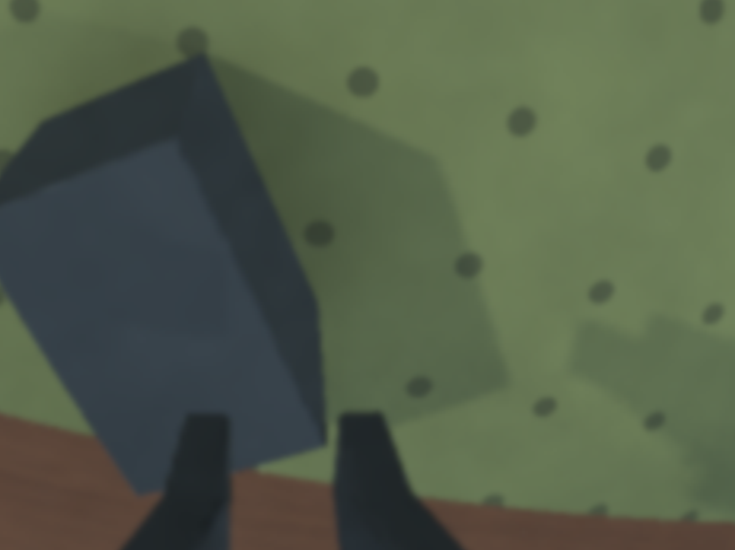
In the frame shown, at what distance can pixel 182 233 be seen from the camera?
0.162m

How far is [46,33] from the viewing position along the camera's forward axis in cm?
20.2

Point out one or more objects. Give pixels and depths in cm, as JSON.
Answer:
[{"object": "box", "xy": [157, 275], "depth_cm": 16.7}]

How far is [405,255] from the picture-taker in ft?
0.813

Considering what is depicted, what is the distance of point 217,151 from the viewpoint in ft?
0.604

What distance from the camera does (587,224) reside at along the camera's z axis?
0.817 feet
